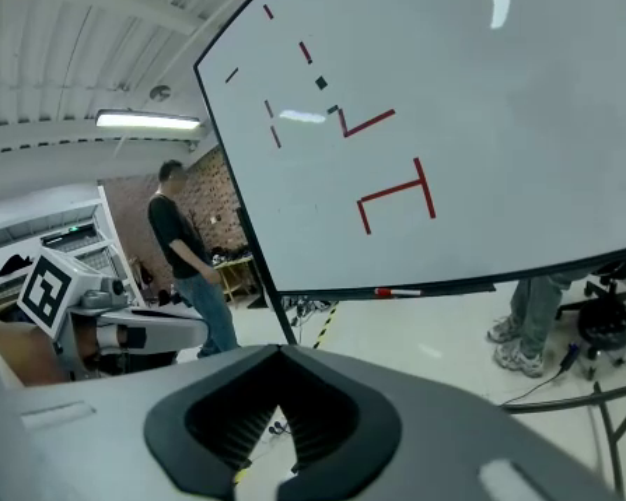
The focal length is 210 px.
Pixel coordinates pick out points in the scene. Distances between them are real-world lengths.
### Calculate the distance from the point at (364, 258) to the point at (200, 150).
3.74 metres

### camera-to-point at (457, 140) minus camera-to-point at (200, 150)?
-2.77 metres

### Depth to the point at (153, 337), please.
0.15 metres

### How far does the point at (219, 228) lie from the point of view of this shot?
3.46 metres

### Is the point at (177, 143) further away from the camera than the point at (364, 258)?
yes

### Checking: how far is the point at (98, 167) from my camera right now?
1.81 metres

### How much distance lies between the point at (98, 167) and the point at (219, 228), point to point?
2.13 metres

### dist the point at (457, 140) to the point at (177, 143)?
4.01 metres

